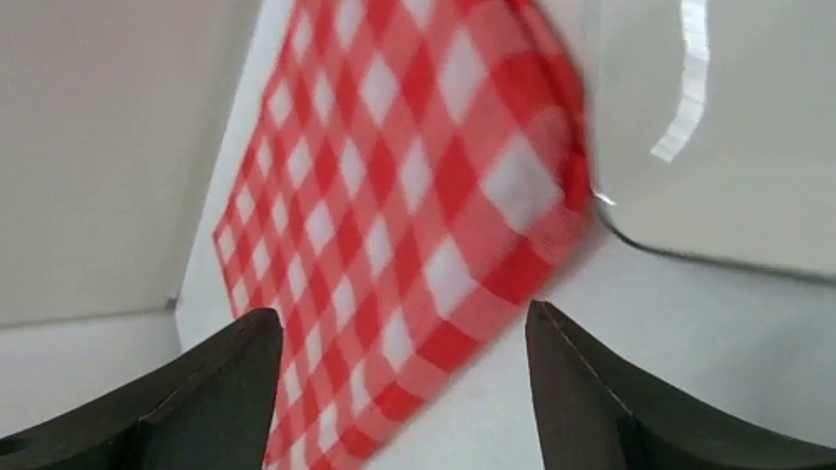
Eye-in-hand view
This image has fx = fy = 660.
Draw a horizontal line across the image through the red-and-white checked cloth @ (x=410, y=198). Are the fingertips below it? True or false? true
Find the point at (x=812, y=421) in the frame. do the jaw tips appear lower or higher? higher
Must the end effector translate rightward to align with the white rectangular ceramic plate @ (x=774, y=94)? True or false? true
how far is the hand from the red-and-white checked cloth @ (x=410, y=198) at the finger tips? 18.2 cm
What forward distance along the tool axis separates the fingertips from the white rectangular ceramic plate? 6.9 cm
